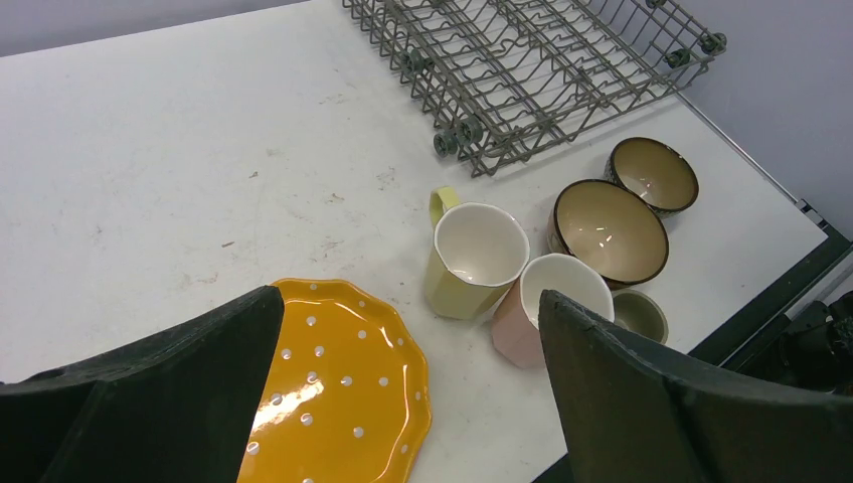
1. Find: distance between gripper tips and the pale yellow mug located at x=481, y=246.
approximately 254 mm
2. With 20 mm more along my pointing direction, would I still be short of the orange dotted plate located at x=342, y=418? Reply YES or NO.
YES
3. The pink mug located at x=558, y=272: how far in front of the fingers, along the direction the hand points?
approximately 143 mm
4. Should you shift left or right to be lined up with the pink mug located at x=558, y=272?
right
